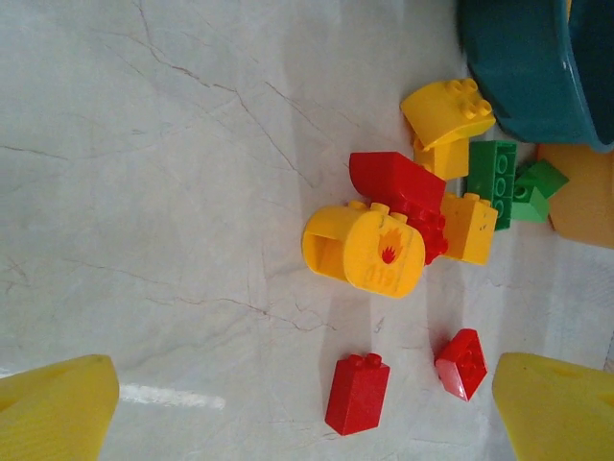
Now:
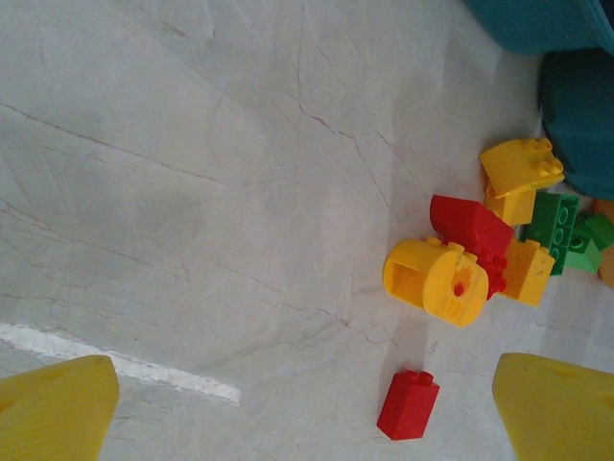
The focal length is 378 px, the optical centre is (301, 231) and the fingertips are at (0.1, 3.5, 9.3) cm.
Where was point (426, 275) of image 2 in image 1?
[343, 242]
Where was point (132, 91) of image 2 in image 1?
out of view
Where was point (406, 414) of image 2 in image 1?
[354, 404]
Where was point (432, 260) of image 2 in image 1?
[349, 225]
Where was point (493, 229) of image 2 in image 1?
[421, 183]
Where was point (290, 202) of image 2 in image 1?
[160, 174]
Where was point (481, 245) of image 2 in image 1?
[409, 203]
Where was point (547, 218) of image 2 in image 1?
[485, 168]
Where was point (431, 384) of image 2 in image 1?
[380, 366]
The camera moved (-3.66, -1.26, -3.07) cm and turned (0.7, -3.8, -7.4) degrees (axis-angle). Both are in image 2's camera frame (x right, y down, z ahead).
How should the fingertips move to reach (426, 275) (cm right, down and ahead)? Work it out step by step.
Same point in image 1: (343, 242)
Lens distortion: small
Without the rotation = (343, 242) rotated by (-0.7, 3.8, 7.4) degrees = (366, 254)
Disparity in x = 366 - 426 = -60 px
Pixels from centre = 366 - 301 = 65 px
Depth = (focal length × move right - pixels from centre × move ahead) / disparity = (378 × (-3.66) - 65 × (-3.07)) / (-60) = (-1383.48 - (-199.55)) / (-60) = -1183.93 / (-60) = 19.7 cm
Right of the camera = (x - centre x) × depth / focal length = (426 - 301) × 19.7 / 378 = 6.5 cm
Down from the camera = (y - centre y) × depth / focal length = (275 - 231) × 19.7 / 378 = 2.3 cm
Offset = (right, down, depth) - fingertips = (6.5, 2.3, 19.7) - (0.1, 3.5, 9.3) = (6.4, -1.2, 10.4) cm
If I closed now, would that point be between the fingertips? no
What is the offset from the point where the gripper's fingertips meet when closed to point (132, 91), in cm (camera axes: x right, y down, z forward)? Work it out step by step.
Same point in image 1: out of view, so can't triangulate
Depth ≈ 13.6 cm
Right of the camera = (x - centre x) × depth / focal length = (132 - 301) × 13.6 / 378 = -6.1 cm
Down from the camera = (y - centre y) × depth / focal length = (91 - 231) × 13.6 / 378 = -5.0 cm
Offset = (right, down, depth) - fingertips = (-6.1, -5.0, 13.6) - (0.1, 3.5, 9.3) = (-6.2, -8.5, 4.3) cm
If I closed now, would that point be between the fingertips? no
